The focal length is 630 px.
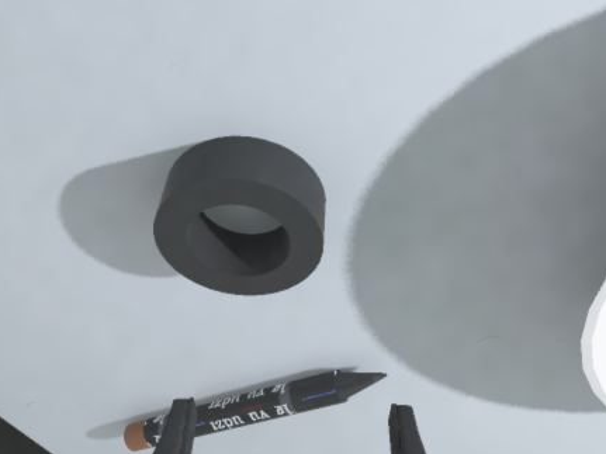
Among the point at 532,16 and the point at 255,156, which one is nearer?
the point at 532,16

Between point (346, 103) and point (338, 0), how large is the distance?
30 mm

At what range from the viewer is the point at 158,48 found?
167 millimetres

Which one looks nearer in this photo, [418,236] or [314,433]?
[418,236]

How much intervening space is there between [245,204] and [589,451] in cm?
23.9

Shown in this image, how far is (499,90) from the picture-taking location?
17.1 cm

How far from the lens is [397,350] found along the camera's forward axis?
0.859 feet

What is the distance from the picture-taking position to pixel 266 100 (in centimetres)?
17.7

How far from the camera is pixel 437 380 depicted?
276 millimetres

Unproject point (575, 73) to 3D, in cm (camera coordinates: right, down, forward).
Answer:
(7.0, -4.0, 16.6)

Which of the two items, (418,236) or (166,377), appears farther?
(166,377)

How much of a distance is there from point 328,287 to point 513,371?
0.094m

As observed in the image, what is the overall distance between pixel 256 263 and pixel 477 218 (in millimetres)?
73

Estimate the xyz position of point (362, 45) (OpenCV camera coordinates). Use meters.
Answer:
(0.015, -0.047, 0.163)

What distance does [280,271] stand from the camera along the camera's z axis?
200 mm

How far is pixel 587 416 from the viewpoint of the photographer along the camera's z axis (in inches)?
11.43

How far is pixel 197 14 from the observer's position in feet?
0.524
